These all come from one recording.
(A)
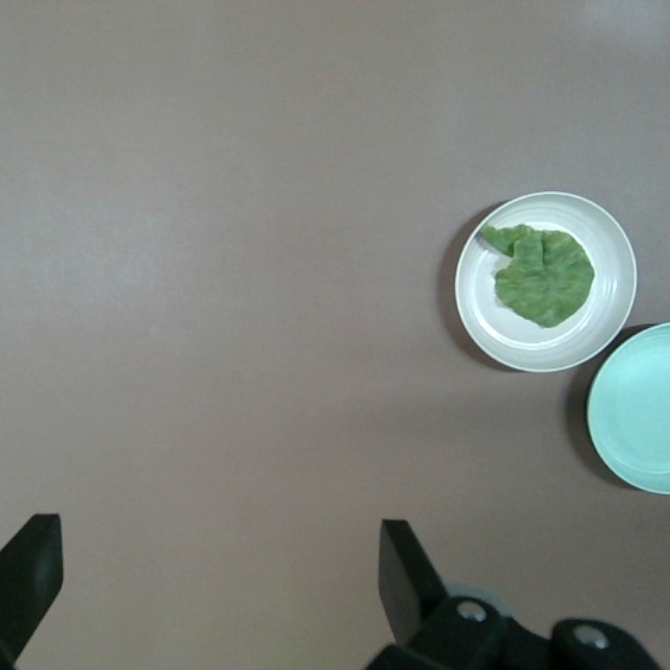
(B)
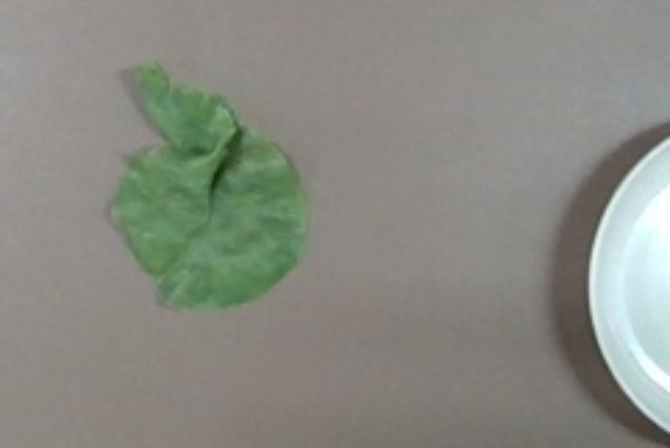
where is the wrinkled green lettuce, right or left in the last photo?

Left

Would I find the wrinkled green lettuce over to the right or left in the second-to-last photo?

Right

